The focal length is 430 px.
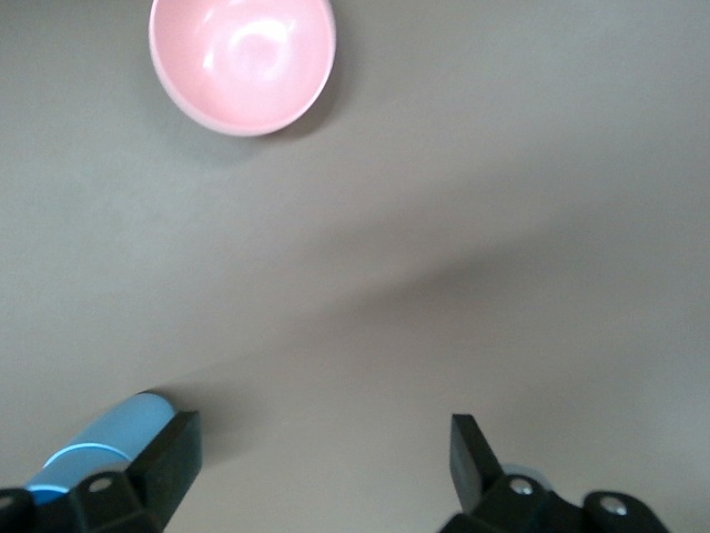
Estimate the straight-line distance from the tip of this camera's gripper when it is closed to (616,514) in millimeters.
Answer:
98

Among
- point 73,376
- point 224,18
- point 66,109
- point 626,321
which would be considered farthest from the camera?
point 626,321

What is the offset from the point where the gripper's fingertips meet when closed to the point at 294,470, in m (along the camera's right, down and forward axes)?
(-0.056, 0.154, 0.288)

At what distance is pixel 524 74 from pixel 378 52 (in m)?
0.14

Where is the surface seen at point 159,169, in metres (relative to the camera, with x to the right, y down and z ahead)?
(-0.178, -0.089, 0.383)

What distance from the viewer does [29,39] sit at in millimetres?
356

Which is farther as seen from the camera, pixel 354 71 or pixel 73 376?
pixel 73 376

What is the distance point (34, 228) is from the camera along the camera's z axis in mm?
385

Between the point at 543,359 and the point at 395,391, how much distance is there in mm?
159

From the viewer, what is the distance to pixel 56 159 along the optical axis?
0.38 m

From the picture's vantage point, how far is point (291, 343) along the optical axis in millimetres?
424

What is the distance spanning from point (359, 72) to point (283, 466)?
1.303 feet

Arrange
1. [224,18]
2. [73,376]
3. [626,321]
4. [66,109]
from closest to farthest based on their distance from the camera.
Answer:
[224,18] → [66,109] → [73,376] → [626,321]

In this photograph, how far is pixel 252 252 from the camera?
15.91 inches

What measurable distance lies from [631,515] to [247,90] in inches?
14.56

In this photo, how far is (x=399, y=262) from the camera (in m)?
0.42

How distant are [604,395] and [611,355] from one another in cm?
4.6

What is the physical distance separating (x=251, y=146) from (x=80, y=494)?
33.0 cm

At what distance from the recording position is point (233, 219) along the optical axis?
0.40 meters

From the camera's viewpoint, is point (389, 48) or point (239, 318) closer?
point (389, 48)

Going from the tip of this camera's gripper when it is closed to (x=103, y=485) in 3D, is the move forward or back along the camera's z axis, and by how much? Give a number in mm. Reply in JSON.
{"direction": "back", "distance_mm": 61}

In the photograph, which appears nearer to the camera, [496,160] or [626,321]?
[496,160]

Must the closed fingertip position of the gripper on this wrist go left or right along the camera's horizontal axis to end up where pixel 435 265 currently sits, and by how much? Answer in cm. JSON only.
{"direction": "right", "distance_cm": 8.7}

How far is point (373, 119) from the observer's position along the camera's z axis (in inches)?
15.32

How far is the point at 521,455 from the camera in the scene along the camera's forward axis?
470 mm

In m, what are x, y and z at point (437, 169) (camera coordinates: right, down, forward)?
(0.075, -0.093, 0.402)

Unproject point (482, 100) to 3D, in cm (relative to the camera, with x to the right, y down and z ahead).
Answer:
(11.4, -15.4, 39.3)
